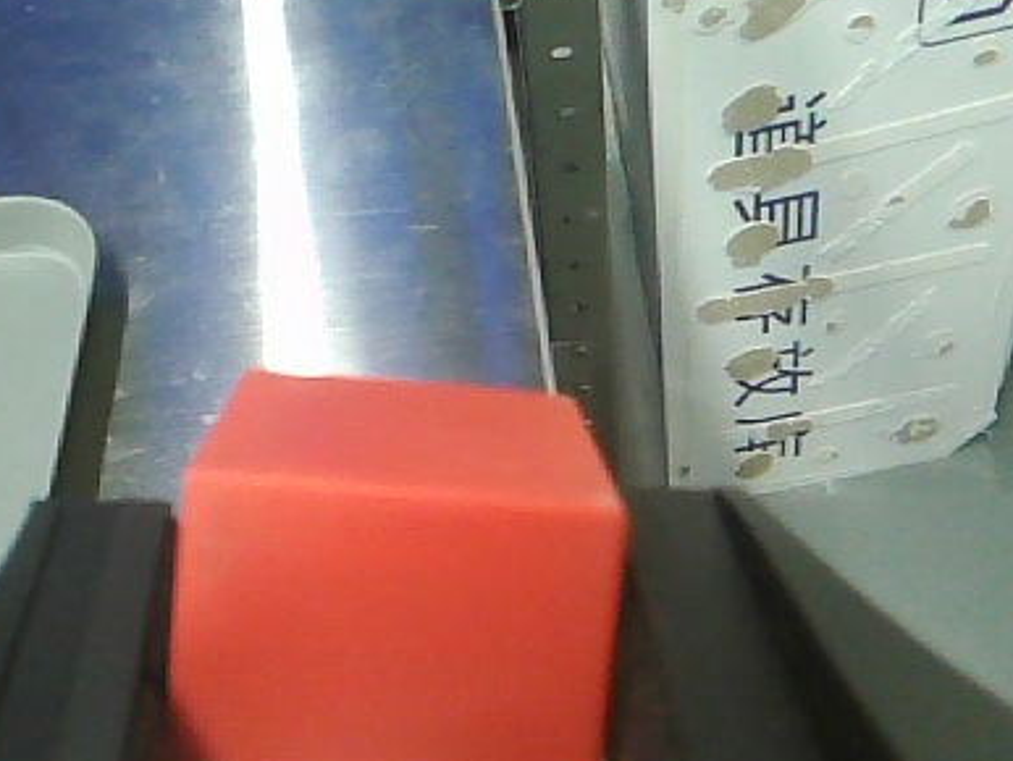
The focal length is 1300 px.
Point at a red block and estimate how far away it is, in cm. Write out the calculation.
Pixel: (400, 549)
Edges: (174, 618), (610, 658)
Size in pixels = sqrt((610 - 174)^2 + (658 - 618)^2) = 438 px
Real size ≈ 3.3 cm
Depth = focal length * real size / size in pixels = 1300 * 3.3 / 438 = 9.8 cm
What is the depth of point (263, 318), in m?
0.377
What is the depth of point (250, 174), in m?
0.420
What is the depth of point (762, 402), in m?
1.089
